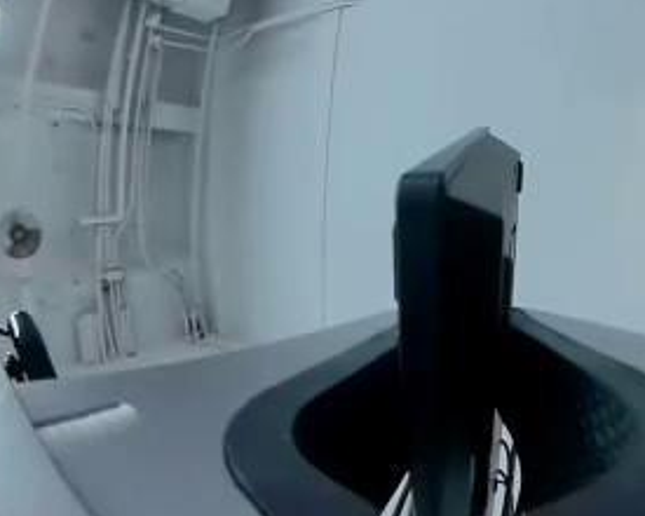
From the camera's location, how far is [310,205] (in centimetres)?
61.1

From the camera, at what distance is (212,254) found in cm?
79.6

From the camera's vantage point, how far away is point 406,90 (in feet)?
1.479

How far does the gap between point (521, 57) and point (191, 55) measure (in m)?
0.624

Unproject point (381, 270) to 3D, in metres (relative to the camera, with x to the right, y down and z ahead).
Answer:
(0.091, 0.022, 0.586)

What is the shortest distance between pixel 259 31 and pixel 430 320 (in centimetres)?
64.0

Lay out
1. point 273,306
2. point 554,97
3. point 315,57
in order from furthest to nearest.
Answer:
point 273,306, point 315,57, point 554,97

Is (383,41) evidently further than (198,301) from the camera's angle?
No

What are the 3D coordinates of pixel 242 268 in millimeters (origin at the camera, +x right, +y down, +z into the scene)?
(-156, 23, 757)

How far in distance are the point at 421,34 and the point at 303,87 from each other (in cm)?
21.2

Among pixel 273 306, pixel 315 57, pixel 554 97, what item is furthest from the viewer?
pixel 273 306

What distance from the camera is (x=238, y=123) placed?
642mm

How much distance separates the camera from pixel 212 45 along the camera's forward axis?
2.083 feet

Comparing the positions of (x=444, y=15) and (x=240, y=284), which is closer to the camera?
(x=444, y=15)

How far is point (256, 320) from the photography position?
79.3cm

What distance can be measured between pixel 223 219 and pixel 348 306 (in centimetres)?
29.5

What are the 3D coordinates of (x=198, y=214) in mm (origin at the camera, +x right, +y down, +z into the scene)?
(-259, -80, 781)

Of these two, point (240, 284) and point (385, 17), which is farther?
point (240, 284)

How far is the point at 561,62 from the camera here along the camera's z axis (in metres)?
0.319

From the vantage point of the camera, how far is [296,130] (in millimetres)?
574

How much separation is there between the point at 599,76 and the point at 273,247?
0.601 metres

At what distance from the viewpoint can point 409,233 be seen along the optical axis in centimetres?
6.5

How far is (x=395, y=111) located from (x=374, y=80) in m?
0.057
